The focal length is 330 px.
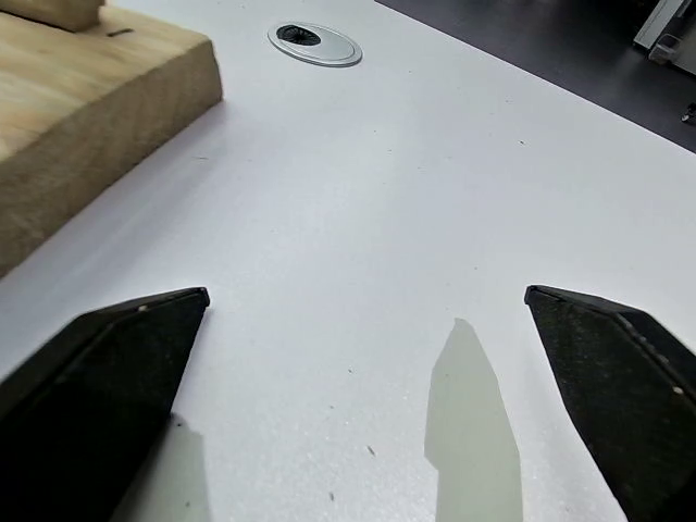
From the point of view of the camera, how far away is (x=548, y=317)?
8.7cm

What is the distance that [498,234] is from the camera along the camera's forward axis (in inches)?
5.66

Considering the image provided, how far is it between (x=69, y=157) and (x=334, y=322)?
90 mm

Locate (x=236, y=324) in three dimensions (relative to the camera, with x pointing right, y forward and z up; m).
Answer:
(-0.036, 0.094, -0.013)

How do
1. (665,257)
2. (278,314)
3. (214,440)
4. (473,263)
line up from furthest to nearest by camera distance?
(665,257), (473,263), (278,314), (214,440)

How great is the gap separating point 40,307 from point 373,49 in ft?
0.791

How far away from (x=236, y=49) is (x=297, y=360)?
19.0cm

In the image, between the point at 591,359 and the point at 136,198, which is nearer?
the point at 591,359

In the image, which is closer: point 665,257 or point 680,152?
point 665,257

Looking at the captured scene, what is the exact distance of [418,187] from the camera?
15.1 centimetres

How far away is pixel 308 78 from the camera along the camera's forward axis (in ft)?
0.615

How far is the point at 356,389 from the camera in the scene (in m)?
0.091

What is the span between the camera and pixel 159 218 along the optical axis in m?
0.110

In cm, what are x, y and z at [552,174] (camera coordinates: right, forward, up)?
(10.6, 18.4, 5.7)

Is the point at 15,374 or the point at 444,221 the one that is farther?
the point at 444,221

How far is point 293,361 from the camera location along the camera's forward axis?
0.300ft

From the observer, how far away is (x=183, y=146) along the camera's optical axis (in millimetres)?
133

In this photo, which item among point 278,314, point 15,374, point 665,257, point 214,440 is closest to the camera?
point 15,374

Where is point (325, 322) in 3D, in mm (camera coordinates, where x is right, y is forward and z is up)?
(-11, 101, -14)

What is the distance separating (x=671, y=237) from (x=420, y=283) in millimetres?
153

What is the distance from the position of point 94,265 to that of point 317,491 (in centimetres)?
8.6

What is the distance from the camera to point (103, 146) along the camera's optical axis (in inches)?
4.17
